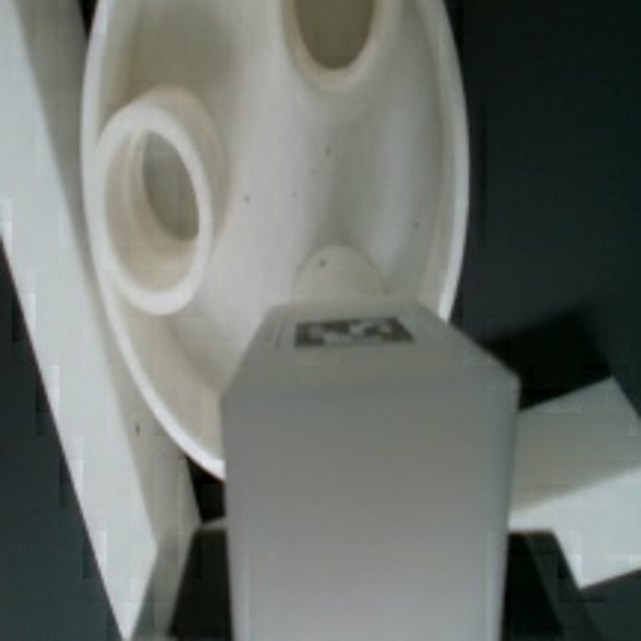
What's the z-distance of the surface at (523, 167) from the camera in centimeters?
around 15 centimeters

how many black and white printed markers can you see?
just one

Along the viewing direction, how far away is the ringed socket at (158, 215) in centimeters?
around 15 centimeters

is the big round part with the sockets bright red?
no, it's white

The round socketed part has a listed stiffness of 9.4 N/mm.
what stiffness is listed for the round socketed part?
9.4 N/mm

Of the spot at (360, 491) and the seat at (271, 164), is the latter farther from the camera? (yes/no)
yes

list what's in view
round white part with sockets, white block with a printed tag, white pieces at left and right, dark gripper fingers, dark surface

